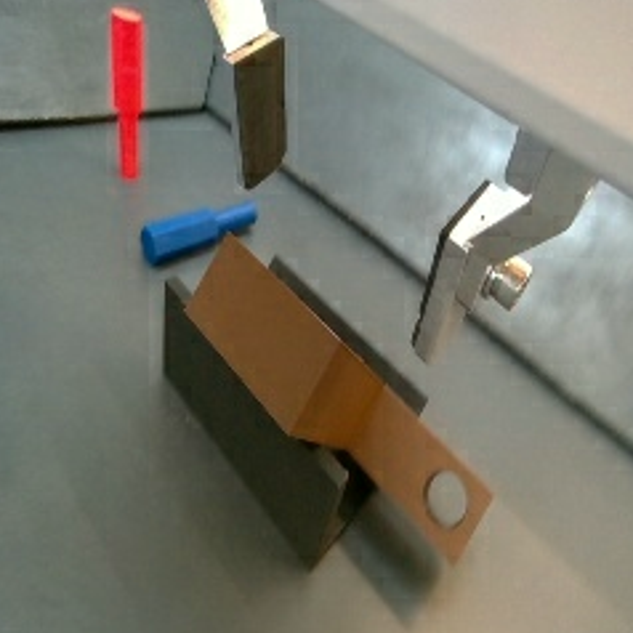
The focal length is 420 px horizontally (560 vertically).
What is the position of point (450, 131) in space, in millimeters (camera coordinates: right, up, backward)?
(129, 133, -401)

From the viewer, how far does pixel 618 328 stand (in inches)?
12.53

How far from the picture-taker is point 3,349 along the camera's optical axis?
0.220m

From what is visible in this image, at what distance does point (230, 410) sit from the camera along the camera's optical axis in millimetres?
199

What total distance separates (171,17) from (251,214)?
0.263 metres

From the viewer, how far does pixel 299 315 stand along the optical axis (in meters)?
0.146

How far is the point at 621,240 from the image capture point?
0.333 m

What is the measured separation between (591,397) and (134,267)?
34.5cm

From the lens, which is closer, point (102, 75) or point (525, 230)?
point (525, 230)

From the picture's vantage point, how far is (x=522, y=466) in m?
0.264

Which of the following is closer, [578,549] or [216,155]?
[578,549]

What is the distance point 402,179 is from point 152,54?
0.986 feet

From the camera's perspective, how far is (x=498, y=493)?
24.5 centimetres

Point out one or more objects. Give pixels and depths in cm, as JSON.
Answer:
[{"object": "small dark olive-grey bracket fixture", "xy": [246, 408], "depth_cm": 18.9}]

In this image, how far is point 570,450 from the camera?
0.935 feet

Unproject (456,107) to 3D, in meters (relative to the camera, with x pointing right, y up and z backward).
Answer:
(0.135, 0.152, -0.405)

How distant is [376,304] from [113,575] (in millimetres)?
235

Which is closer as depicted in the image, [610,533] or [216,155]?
[610,533]
